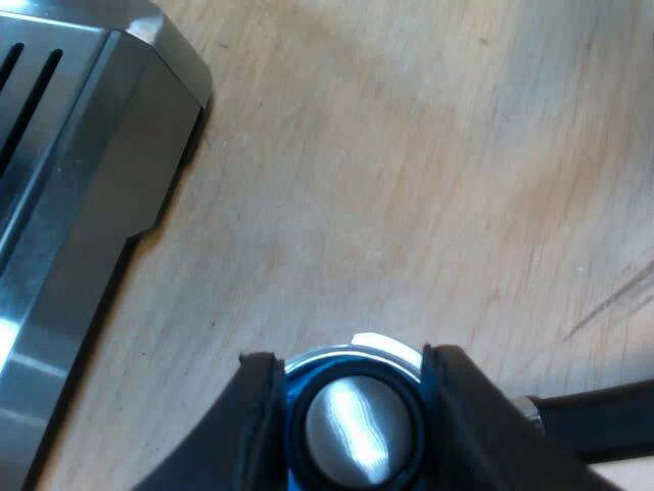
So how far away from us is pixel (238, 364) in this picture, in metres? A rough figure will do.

Roughly 0.23 m from the viewpoint.

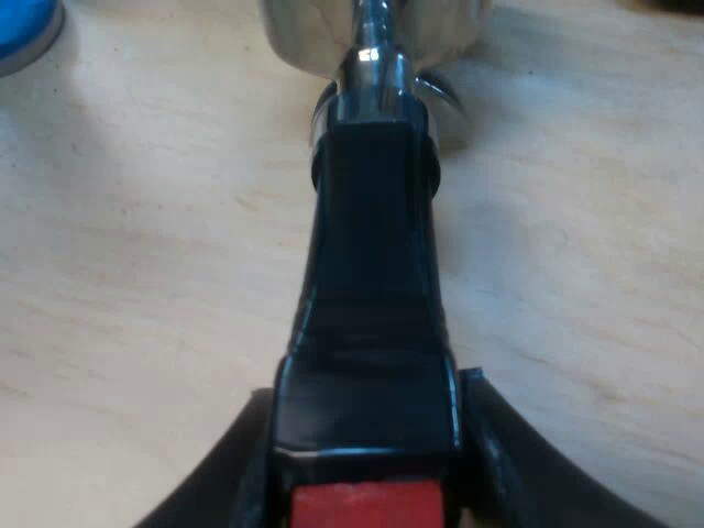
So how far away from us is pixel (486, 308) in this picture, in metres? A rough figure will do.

Roughly 0.19 m from the viewpoint.

